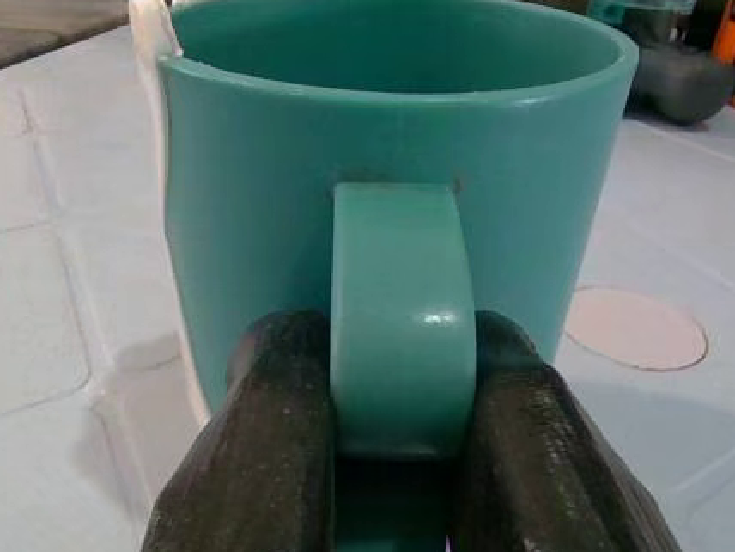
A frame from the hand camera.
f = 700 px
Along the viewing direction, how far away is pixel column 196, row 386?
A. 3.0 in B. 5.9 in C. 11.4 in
B.
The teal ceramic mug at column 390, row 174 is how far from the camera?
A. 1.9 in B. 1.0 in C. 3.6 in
C.
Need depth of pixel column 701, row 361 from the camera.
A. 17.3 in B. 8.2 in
B.
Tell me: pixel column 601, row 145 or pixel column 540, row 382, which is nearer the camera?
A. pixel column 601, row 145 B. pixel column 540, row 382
B.
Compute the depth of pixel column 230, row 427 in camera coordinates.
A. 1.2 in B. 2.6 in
B.
